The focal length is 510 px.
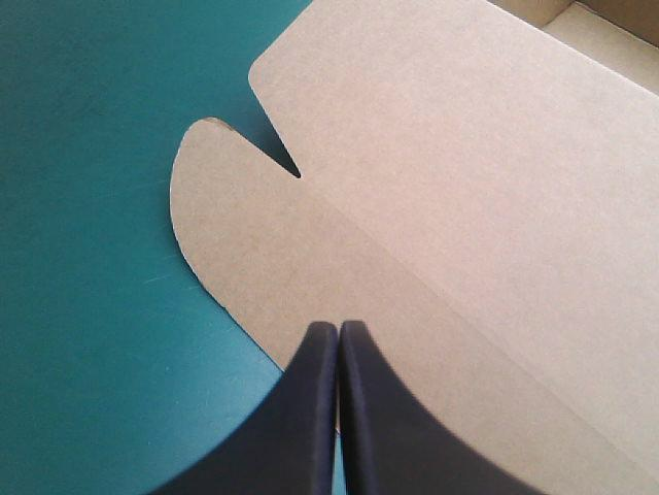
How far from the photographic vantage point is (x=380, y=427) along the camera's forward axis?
0.248 ft

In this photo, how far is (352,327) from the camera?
112 mm

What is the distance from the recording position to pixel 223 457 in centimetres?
6.8

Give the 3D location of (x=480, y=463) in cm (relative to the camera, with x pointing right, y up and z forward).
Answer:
(2.0, -3.1, 6.6)

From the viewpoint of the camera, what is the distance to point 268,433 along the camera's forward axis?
7.4cm

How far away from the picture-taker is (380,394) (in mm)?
86

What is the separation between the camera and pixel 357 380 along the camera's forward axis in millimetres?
91

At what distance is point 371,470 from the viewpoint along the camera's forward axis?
64 millimetres

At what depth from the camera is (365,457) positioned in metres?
0.068

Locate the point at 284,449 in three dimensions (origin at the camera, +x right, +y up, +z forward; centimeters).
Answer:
(-0.6, -3.1, 7.0)

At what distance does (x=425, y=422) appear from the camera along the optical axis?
3.06 inches
